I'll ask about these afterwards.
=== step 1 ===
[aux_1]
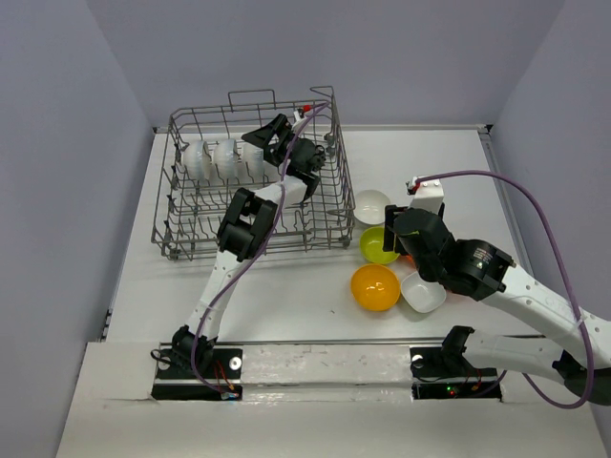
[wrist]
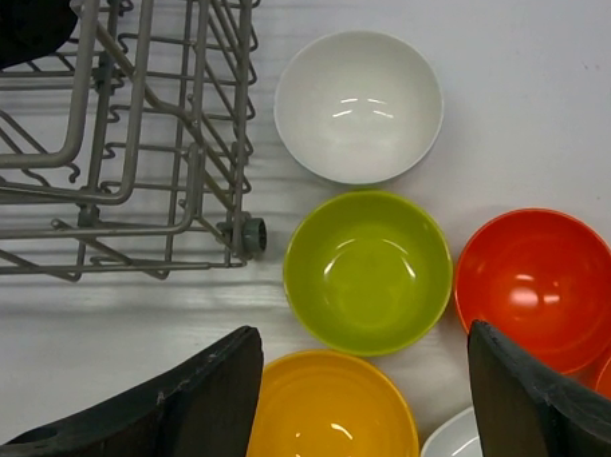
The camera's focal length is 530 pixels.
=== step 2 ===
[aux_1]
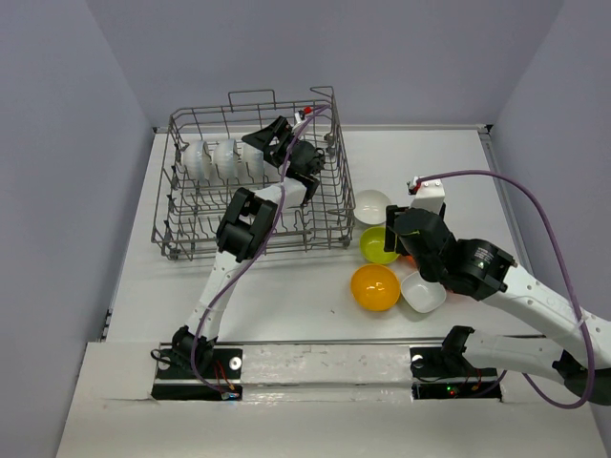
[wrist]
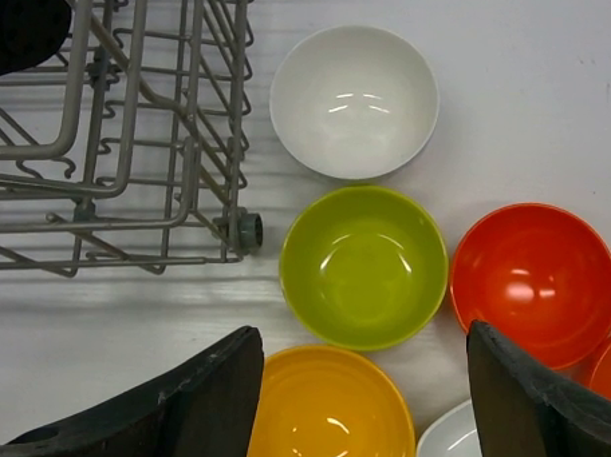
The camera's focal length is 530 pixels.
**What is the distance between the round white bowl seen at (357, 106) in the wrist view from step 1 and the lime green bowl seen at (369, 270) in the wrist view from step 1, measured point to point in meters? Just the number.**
0.129

